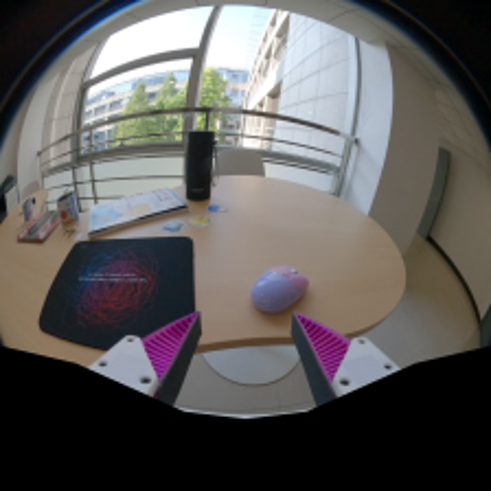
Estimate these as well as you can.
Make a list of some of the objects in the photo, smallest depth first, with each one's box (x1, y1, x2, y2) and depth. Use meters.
- black mouse pad: [39, 237, 195, 351], 0.230 m
- purple computer mouse: [250, 265, 309, 313], 0.254 m
- blue sticker: [162, 219, 184, 232], 0.423 m
- yellow sticker: [189, 215, 210, 226], 0.454 m
- book: [88, 189, 189, 237], 0.462 m
- black cylindrical speaker: [184, 132, 215, 202], 0.467 m
- white chair: [217, 149, 265, 175], 1.169 m

